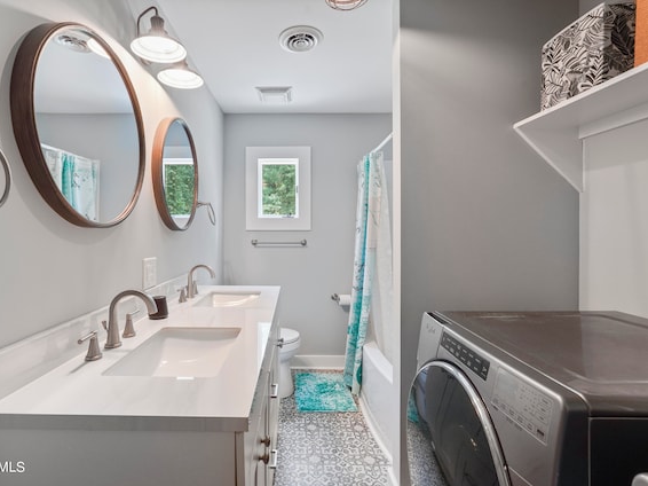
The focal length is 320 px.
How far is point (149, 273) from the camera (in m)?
1.411
